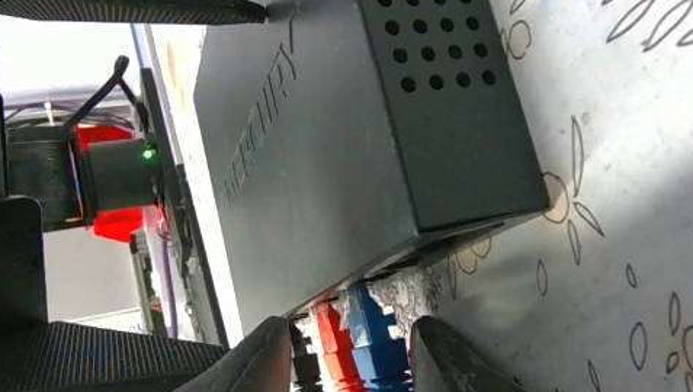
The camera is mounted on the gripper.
1. Depth ordering question: pixel (x=350, y=208) in front of pixel (x=266, y=25) relative to the camera? Answer in JSON.
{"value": true}
2. Which sits closer to the camera, pixel (x=358, y=296) or pixel (x=147, y=44), in this frame? Answer in JSON.
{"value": "pixel (x=358, y=296)"}
3. am i right that pixel (x=292, y=240) is further from camera than pixel (x=531, y=282)
Answer in JSON.
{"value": true}
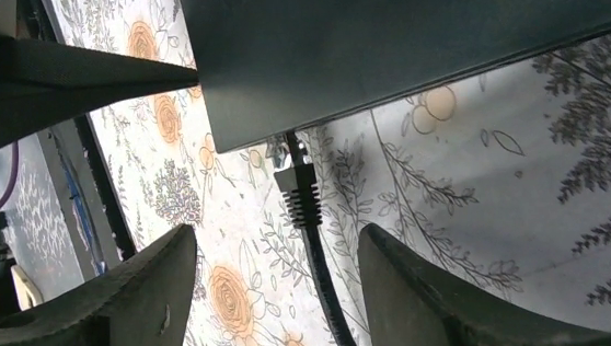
4. Depth ordering question: pixel (x=376, y=318) in front of pixel (x=290, y=289) relative to the camera? Answer in JSON.
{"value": true}
5. am i right that pixel (x=106, y=80) is further from camera than pixel (x=482, y=219)
Answer in JSON.
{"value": true}
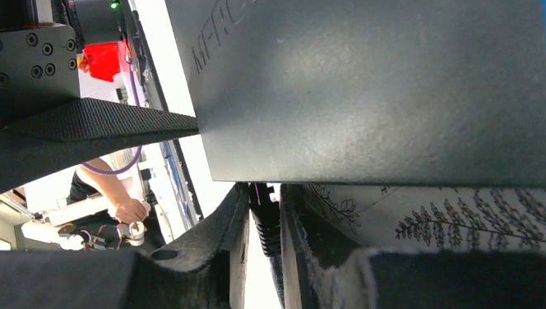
6. Depth ordering question: pixel (x=149, y=136) in front of pixel (x=457, y=239) relative to the camera? Answer in JSON.
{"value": false}
7. am i right that pixel (x=266, y=308) is further from camera than pixel (x=168, y=145)
Answer in JSON.
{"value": false}
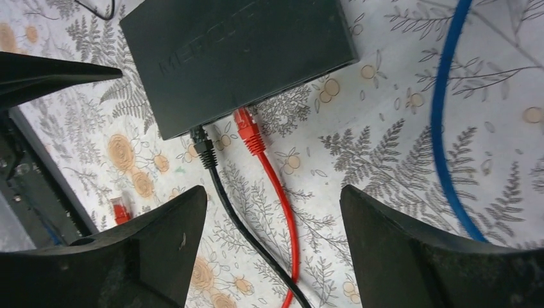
8. Depth ordering question: pixel (x=323, y=39) in front of pixel (x=38, y=45) relative to the camera? Answer in JSON.
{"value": true}
9. am i right that pixel (x=513, y=139) is further from camera than pixel (x=272, y=209)
Answer in JSON.
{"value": false}
